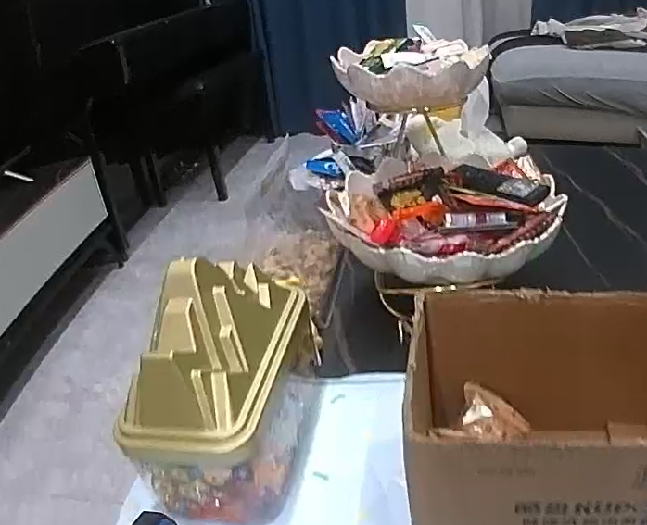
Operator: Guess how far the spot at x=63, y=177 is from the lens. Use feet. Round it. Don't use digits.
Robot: Five feet.
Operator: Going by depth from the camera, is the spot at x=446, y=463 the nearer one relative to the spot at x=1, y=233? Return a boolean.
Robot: True
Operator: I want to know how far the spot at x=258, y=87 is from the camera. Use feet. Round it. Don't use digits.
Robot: Nine feet.
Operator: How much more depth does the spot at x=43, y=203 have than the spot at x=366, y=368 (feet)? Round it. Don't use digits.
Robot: Three feet.
